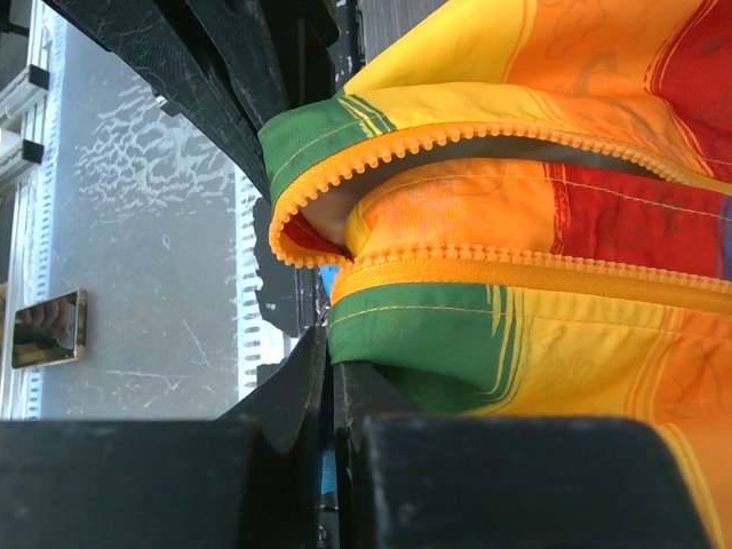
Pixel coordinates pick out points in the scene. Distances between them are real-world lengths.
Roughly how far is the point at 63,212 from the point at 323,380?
24.48 inches

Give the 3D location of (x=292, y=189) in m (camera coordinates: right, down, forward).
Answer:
(-0.019, -0.022, 0.125)

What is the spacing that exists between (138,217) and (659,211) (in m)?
0.481

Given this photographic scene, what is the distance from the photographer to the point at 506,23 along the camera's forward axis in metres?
0.138

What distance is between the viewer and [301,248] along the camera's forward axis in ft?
0.449

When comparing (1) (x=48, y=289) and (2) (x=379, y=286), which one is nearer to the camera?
(2) (x=379, y=286)

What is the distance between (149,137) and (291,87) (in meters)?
0.421

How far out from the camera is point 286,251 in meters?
0.137

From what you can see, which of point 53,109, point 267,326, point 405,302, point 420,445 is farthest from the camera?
point 53,109

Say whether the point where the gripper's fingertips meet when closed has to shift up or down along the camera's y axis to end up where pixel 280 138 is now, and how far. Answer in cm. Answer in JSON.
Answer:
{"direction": "up", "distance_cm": 5.7}

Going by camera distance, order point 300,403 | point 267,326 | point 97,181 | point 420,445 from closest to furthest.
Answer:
point 420,445 < point 300,403 < point 267,326 < point 97,181

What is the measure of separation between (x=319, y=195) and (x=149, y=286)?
1.315 ft

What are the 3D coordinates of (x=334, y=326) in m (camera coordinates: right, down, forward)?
(-0.008, 0.013, 0.121)

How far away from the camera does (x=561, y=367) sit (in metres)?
0.118

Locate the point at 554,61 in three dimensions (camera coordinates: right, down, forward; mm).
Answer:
(56, -64, 151)

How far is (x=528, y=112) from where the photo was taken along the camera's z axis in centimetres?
12.8

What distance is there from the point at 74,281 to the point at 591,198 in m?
0.577

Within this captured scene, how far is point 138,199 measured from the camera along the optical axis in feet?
1.657

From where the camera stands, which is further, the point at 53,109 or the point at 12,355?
the point at 53,109

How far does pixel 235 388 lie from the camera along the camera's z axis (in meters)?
0.390

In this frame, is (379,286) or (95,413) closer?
(379,286)

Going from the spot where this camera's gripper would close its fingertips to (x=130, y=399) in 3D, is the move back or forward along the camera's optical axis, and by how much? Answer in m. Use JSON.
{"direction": "forward", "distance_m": 0.312}

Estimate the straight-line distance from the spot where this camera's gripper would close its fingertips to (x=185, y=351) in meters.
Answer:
0.320

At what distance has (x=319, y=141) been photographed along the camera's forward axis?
12.6 centimetres

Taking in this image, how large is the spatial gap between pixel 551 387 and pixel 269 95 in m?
0.109

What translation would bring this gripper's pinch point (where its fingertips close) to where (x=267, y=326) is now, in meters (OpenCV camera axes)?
(-0.066, 0.021, 0.233)

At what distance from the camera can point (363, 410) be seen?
85 mm
